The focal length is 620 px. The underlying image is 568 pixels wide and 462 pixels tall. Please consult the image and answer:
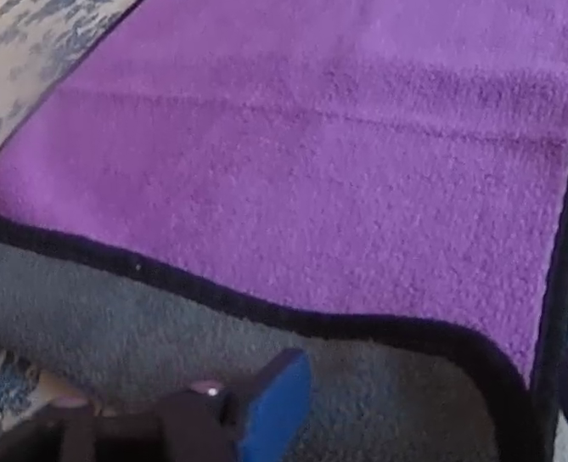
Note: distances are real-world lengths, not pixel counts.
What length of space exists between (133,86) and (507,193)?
202mm

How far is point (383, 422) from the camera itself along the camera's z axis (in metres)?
0.151

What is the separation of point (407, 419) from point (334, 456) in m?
0.022

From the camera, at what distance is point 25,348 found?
0.222 m

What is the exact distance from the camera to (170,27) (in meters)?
0.346

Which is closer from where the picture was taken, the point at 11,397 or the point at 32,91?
the point at 11,397

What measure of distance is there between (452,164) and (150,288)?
11.6 centimetres

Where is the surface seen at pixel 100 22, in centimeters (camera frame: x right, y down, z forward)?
(-12.9, -13.5, 39.5)

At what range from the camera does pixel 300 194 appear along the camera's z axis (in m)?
0.234

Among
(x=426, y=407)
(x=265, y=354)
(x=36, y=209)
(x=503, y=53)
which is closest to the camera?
(x=426, y=407)

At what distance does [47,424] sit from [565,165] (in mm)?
184

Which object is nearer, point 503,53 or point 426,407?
point 426,407

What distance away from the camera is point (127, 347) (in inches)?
7.98

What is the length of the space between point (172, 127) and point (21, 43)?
0.218 meters

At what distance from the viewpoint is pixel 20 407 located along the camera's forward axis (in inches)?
8.65

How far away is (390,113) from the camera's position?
0.804ft

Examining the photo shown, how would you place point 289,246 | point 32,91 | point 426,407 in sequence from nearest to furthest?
point 426,407 < point 289,246 < point 32,91

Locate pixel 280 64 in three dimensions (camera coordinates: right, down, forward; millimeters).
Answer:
(-3, -77, 288)

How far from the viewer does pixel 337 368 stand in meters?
0.168

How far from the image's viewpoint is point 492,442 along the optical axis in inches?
5.25

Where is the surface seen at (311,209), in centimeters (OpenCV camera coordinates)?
(1.0, -0.8, 22.8)

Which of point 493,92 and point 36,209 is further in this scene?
point 36,209

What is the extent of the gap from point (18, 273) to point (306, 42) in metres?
0.168
